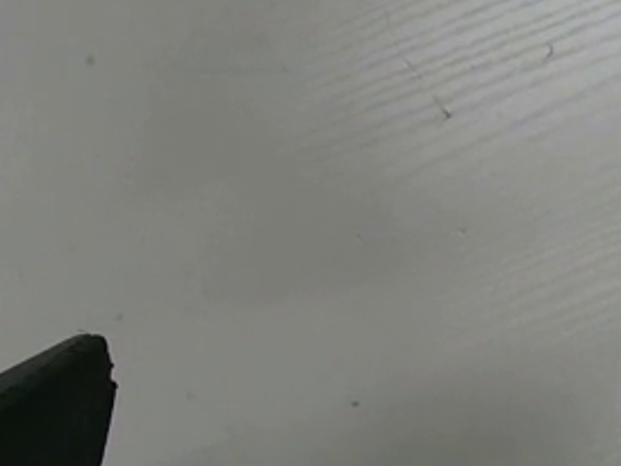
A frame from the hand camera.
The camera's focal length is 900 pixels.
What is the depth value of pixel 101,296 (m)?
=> 0.319 m
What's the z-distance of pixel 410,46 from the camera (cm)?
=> 28.8 cm
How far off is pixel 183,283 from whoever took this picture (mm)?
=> 311 mm
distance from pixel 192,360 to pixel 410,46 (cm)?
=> 12.8 cm
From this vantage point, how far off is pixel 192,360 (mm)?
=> 312 mm
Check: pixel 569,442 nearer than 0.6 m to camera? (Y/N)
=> Y
